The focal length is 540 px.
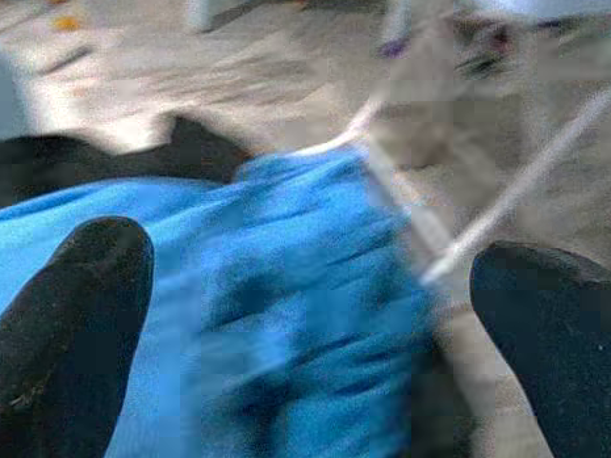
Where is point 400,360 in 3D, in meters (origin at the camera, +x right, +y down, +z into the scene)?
(0.046, 0.064, 0.262)

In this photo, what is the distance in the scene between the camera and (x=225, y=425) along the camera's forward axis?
0.697 feet

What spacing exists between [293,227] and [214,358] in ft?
0.280

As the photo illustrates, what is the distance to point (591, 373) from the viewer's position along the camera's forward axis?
7.2 cm

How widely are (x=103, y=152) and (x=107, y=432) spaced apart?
0.950 feet

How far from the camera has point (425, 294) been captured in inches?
11.00

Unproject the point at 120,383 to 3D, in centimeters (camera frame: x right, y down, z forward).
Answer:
(-3.0, 2.5, 8.6)

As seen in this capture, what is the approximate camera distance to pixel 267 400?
0.239 m

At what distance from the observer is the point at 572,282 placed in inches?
3.08

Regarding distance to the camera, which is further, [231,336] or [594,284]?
[231,336]

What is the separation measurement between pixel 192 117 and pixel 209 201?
0.132m

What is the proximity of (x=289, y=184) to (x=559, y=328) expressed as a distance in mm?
224

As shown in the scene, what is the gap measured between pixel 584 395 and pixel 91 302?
2.67 inches

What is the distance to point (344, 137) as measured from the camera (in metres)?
1.165

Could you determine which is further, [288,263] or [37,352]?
[288,263]

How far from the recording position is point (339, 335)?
0.847 ft

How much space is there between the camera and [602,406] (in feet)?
0.230

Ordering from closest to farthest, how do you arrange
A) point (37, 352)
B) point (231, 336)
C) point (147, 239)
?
point (37, 352) → point (147, 239) → point (231, 336)

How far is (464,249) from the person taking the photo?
887 mm

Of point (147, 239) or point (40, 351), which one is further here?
point (147, 239)

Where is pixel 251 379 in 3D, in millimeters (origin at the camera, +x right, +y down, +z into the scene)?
(-23, 65, 232)

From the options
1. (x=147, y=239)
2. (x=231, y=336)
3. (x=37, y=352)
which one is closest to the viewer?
(x=37, y=352)

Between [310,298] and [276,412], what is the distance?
0.179 ft
